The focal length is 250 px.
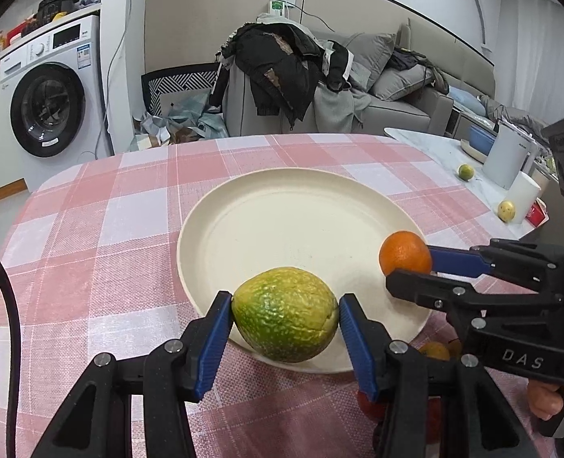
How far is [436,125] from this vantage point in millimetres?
1303

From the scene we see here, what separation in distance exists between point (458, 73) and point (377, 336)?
2913mm

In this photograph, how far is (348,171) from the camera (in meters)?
0.31

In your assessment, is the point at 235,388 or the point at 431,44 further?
the point at 431,44

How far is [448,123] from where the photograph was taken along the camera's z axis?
4.341 feet

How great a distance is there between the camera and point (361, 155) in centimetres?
35.5

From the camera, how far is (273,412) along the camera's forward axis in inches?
4.36

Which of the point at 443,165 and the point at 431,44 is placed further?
the point at 431,44

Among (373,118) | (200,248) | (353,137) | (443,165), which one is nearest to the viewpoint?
(200,248)

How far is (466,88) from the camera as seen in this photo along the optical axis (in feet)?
6.06

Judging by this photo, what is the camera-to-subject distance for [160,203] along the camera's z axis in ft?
0.76

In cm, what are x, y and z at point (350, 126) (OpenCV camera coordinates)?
(31.9, -47.9, 107.7)

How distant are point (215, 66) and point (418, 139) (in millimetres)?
1274

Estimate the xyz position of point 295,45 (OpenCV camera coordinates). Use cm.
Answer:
(5.1, -71.7, 79.1)

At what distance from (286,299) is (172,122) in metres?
1.33

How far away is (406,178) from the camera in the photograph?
32.3cm

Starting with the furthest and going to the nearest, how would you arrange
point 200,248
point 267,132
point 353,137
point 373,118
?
point 373,118 → point 267,132 → point 353,137 → point 200,248

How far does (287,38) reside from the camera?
30.88 inches

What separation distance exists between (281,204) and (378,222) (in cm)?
9.3

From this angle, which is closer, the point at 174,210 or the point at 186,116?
the point at 174,210

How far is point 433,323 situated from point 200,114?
1547 millimetres

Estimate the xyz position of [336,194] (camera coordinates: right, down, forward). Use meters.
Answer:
(0.054, -0.035, 0.245)

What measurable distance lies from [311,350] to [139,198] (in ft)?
0.75
